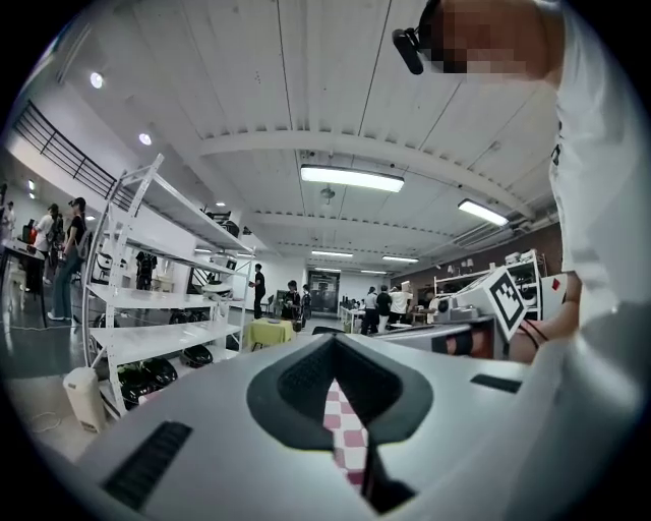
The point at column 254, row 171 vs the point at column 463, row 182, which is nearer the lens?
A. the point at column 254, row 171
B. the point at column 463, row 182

B

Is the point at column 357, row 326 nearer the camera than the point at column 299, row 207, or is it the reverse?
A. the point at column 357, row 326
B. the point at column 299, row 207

B

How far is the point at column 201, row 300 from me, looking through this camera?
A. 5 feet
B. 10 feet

A

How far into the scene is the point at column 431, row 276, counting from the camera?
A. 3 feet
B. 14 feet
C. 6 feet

B

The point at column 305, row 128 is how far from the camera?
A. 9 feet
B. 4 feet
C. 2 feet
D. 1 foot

B

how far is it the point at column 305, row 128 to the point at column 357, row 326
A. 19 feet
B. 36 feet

A

